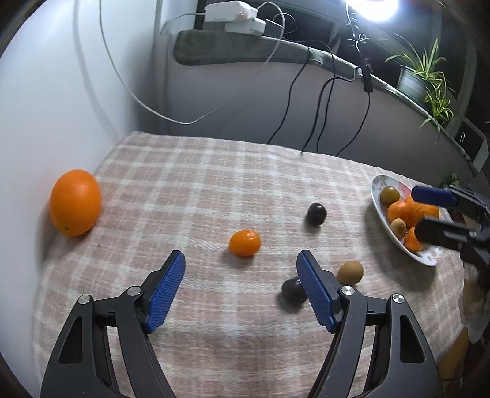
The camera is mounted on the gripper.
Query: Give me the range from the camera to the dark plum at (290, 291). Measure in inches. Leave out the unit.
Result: 5.3
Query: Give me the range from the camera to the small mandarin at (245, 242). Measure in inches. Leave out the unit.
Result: 6.4
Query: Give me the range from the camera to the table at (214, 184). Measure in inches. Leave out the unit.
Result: 9.0
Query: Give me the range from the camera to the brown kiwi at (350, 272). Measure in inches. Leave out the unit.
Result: 5.9
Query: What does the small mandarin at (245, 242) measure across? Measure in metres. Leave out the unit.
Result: 0.029
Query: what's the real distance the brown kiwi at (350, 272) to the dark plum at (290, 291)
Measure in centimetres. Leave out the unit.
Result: 6.6
